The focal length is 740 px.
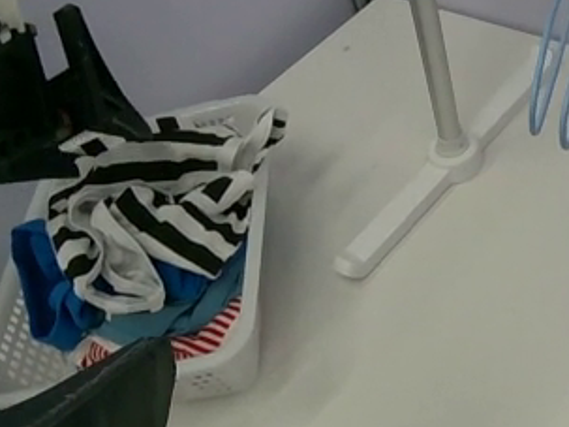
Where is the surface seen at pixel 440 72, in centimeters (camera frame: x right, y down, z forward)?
(14.8, -13.3, 69.0)

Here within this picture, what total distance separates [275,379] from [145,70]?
0.45 meters

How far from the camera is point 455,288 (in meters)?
0.67

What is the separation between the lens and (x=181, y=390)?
0.64 m

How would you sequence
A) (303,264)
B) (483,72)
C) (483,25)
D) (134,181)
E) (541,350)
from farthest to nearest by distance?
1. (483,25)
2. (483,72)
3. (303,264)
4. (134,181)
5. (541,350)

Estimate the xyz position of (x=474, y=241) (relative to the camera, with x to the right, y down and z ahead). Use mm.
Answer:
(185, 27, 700)

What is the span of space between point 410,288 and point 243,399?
18.6 cm

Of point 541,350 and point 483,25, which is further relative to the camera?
point 483,25

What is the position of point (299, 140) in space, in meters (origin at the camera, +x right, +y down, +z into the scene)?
(0.020, -0.088, 0.904)

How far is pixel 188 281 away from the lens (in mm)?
656

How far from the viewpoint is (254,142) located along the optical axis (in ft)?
2.38

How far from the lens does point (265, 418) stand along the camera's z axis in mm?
651

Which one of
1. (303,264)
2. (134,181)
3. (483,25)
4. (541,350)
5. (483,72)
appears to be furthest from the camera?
(483,25)

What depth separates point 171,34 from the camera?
0.95m

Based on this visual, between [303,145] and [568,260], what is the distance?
364mm

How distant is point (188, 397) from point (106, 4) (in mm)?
467

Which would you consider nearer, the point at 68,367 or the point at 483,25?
the point at 68,367

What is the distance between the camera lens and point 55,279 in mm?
709

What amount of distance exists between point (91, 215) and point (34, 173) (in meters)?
0.06

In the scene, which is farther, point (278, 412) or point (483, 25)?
point (483, 25)

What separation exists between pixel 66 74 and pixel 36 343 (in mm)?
266

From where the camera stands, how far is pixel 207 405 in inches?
26.92

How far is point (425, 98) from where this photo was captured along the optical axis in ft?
2.87
